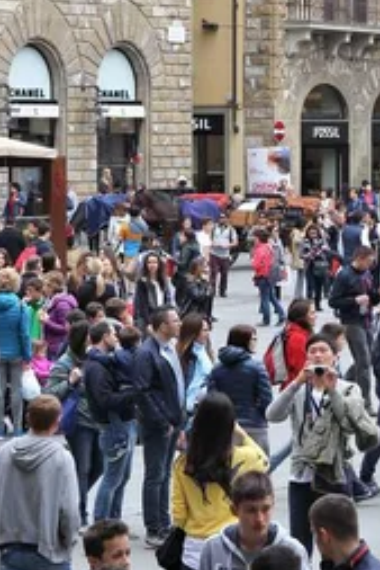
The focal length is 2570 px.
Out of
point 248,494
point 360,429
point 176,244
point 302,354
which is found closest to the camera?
point 248,494

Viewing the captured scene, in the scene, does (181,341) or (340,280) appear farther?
(340,280)

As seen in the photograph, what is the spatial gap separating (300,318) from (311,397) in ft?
9.92

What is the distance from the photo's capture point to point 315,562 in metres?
15.6

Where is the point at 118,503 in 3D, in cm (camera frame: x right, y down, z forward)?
(-46, 139, 1646)

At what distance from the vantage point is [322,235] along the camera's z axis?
37.1 m

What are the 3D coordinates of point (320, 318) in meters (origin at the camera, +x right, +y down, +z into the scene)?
(1.72, 0.44, 33.87)

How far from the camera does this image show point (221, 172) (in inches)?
2191

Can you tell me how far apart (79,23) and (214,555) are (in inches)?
1563

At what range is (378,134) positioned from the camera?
5839cm

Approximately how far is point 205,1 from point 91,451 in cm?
3929

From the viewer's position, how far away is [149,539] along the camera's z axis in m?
16.6

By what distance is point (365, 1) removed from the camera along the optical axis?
187ft

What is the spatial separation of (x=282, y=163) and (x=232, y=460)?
41.9 meters

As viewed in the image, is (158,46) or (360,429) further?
(158,46)

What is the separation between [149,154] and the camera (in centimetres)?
5064

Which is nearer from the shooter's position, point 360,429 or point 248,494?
point 248,494

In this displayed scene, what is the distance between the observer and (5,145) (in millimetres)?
37347

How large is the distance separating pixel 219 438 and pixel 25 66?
36829mm

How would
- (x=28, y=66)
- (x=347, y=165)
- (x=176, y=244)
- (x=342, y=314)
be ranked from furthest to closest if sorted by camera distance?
1. (x=347, y=165)
2. (x=28, y=66)
3. (x=176, y=244)
4. (x=342, y=314)

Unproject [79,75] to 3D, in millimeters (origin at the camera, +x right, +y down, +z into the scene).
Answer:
(-2089, -3965, 48753)

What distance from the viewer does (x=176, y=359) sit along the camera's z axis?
16.4 metres

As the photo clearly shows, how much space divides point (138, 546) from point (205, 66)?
3945 cm
